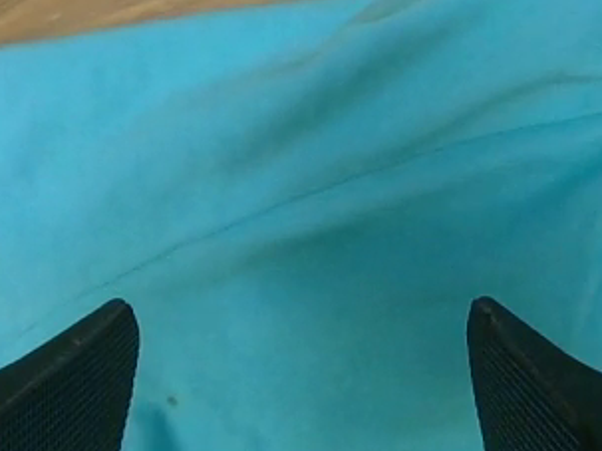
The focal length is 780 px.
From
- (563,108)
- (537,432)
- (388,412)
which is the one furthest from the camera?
(388,412)

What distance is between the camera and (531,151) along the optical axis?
0.584 ft

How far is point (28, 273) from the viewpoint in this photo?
0.705ft

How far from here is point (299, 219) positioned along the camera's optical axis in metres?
0.194

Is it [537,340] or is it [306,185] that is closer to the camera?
[537,340]

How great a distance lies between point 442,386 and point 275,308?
1.82 inches

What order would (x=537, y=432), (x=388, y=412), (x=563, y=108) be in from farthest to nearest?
(x=388, y=412), (x=563, y=108), (x=537, y=432)

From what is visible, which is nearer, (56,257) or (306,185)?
(306,185)

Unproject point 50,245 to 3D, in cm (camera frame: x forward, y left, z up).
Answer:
(21.2, 6.7, -0.5)

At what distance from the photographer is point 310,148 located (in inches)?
7.46

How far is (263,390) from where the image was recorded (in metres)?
0.205

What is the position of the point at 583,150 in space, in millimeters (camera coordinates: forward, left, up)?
(175, -64, 17)

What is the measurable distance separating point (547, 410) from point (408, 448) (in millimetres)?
111

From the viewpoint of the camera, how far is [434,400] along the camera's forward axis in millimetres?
196

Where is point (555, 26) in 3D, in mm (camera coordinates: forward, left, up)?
(172, -57, 45)

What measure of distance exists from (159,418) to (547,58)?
136 mm

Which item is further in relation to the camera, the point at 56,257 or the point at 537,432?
the point at 56,257

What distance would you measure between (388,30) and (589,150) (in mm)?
54

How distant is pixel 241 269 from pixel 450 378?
2.33 inches

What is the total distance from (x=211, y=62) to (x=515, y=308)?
3.76 inches

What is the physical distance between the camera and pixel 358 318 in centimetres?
19.6

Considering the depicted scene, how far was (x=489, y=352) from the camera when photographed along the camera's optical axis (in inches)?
5.10

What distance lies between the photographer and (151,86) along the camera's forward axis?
0.197m
